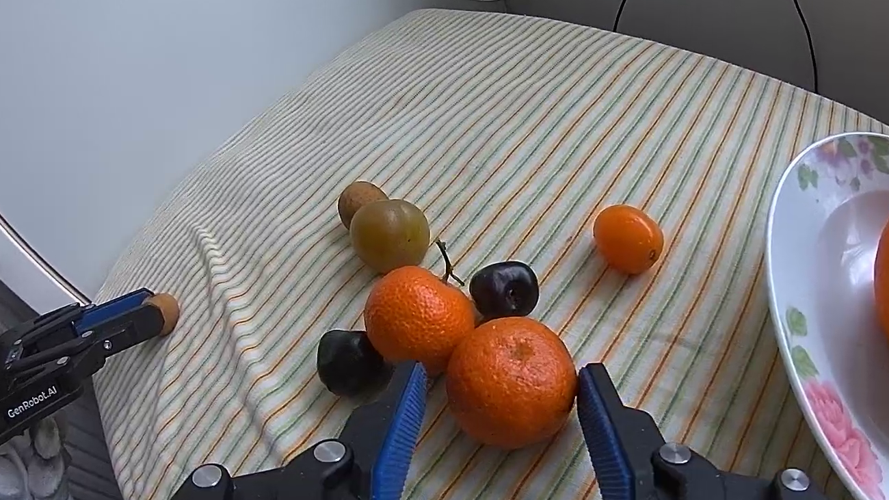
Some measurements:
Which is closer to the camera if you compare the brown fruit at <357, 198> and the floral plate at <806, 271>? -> floral plate
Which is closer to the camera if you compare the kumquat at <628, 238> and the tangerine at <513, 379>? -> tangerine
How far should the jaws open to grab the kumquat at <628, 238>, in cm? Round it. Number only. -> 3
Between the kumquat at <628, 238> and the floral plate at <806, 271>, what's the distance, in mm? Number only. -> 68
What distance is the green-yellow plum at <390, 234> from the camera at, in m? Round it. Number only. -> 0.17
